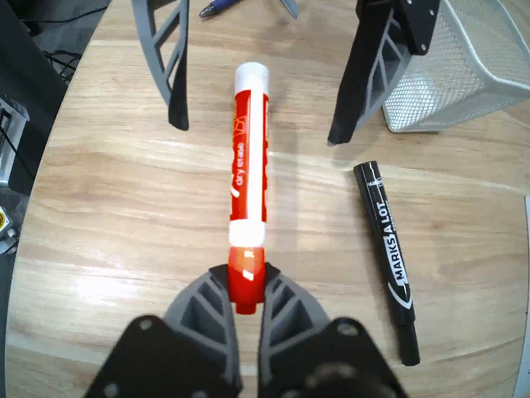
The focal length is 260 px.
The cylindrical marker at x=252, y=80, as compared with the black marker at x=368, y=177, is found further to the left in the image.
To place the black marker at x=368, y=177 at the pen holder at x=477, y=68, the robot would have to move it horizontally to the right in the image.
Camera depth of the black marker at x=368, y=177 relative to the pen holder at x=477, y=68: farther.
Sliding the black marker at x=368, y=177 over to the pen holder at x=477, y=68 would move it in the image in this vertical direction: up.
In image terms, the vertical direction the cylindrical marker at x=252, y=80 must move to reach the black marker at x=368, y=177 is down.
